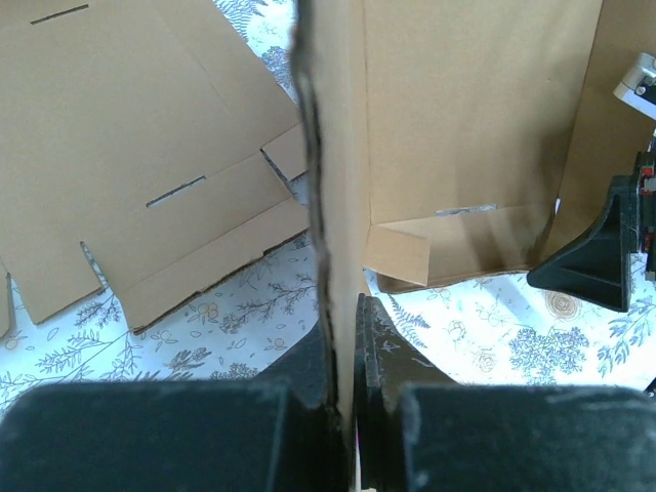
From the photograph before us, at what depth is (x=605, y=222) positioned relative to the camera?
0.940 feet

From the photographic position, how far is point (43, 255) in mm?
396

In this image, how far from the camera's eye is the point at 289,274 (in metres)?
0.41

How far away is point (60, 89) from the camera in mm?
463

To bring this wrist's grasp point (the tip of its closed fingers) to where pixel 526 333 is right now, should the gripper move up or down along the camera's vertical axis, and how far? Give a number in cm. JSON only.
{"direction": "down", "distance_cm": 6.3}

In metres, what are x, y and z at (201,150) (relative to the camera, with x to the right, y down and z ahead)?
(-0.124, -0.095, 0.448)

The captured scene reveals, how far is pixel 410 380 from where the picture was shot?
7.7cm

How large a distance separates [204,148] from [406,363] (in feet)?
1.33

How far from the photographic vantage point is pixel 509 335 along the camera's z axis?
39.9cm

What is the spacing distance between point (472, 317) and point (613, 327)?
14.6cm

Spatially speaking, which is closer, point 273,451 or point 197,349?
point 273,451

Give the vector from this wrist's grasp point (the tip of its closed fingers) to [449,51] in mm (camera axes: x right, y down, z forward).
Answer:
(74, -156, 152)

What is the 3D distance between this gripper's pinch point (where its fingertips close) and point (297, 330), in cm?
24.8

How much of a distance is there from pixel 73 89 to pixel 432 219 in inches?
14.99

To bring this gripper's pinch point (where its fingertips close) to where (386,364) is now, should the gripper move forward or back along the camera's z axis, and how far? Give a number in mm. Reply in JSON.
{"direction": "back", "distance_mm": 64}

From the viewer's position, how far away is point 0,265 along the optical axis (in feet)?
1.28

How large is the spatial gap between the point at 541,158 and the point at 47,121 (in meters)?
0.46

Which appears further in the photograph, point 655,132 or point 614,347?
point 614,347

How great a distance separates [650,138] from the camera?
30.4cm

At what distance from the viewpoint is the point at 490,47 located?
30.1cm

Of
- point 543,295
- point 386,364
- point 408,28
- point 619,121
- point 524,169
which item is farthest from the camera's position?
point 543,295

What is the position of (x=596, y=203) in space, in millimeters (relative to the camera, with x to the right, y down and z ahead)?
(234, -37, 364)

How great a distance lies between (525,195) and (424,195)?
98 millimetres

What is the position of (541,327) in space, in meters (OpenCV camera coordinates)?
(0.205, 0.078, 0.403)

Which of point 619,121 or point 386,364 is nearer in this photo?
point 386,364

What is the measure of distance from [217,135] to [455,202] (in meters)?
0.24

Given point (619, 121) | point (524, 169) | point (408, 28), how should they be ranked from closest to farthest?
point (408, 28) → point (619, 121) → point (524, 169)
